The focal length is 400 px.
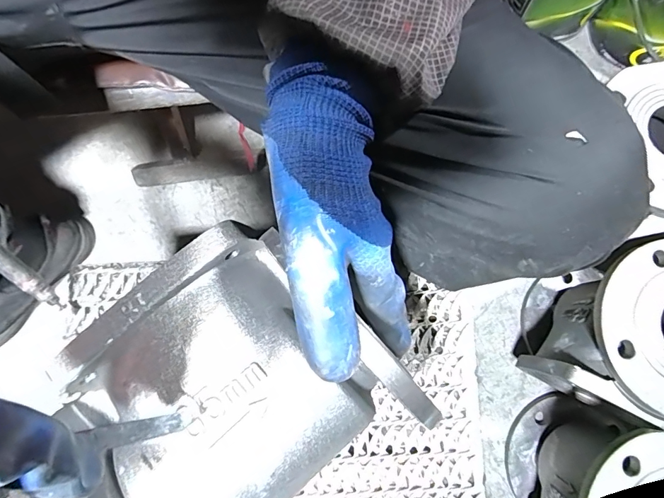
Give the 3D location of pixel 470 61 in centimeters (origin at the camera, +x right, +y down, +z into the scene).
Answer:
(7.7, -10.4, 21.4)

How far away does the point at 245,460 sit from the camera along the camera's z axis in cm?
23.0

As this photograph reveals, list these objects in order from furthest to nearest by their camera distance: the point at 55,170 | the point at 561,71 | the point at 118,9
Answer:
1. the point at 55,170
2. the point at 118,9
3. the point at 561,71

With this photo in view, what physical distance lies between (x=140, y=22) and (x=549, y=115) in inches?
10.82

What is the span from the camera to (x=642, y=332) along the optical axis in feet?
1.22

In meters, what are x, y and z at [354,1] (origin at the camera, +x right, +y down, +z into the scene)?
(0.011, -0.117, 0.188)

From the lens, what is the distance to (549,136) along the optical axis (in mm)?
194

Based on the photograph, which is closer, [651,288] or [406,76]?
[406,76]

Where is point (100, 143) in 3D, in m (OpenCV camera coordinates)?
(-0.362, -0.166, 0.665)

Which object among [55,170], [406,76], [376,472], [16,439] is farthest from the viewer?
[55,170]

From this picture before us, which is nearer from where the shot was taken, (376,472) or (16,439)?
(16,439)

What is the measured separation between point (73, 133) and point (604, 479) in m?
0.83

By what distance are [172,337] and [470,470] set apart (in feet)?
0.95

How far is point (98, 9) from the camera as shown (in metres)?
0.28

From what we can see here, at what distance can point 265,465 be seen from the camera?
0.764 feet

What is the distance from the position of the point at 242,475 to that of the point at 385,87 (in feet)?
0.73

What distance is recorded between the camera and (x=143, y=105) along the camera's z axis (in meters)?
0.43

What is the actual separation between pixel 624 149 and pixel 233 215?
20.94 inches

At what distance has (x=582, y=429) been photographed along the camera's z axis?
19.11 inches

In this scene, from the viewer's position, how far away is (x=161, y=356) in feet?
0.80

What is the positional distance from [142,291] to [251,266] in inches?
2.63

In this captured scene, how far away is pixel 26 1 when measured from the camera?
0.28 metres

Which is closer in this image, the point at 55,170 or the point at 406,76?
the point at 406,76
